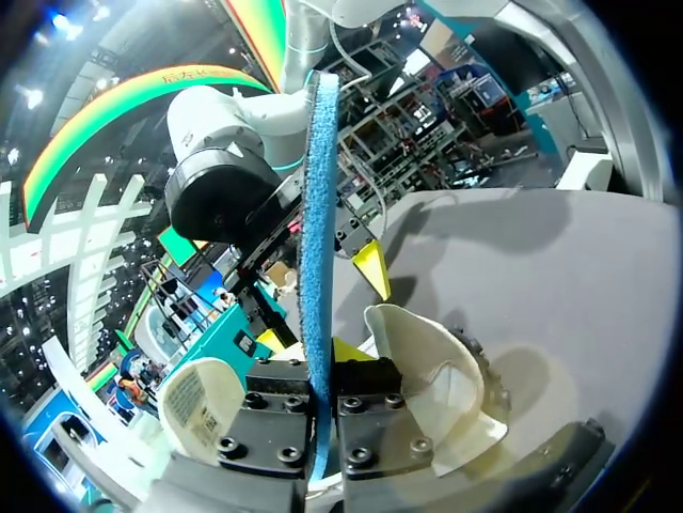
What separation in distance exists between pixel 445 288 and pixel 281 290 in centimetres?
291.8

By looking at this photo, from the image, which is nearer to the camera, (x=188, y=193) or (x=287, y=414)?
(x=287, y=414)

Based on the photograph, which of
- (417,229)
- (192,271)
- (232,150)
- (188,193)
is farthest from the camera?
(192,271)

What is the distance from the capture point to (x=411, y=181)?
2.21 meters

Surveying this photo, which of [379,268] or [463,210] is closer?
[379,268]

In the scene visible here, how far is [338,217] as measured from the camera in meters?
0.16

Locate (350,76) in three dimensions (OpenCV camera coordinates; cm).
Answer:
(18.1, -189.6, 183.9)

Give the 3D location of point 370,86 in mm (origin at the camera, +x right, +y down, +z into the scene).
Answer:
(406, -1841, 1930)

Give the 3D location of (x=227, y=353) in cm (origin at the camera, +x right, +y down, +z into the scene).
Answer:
(-21.2, 19.6, 38.9)

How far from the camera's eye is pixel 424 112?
211.3 centimetres

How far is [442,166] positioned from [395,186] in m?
0.66

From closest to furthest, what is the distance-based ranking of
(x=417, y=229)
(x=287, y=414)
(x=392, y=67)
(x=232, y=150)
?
(x=287, y=414)
(x=232, y=150)
(x=417, y=229)
(x=392, y=67)

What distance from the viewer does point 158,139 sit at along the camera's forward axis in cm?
355.3

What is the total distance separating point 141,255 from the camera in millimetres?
5674

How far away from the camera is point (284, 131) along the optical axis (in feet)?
0.89

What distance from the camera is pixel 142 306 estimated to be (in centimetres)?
503.8

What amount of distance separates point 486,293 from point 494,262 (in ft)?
0.16

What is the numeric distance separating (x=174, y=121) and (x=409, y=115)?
2596 millimetres

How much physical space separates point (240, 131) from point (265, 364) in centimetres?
21.0

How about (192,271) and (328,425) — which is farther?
(192,271)

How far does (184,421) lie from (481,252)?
340 mm

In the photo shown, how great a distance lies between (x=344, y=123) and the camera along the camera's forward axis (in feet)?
7.09

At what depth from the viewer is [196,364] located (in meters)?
0.11
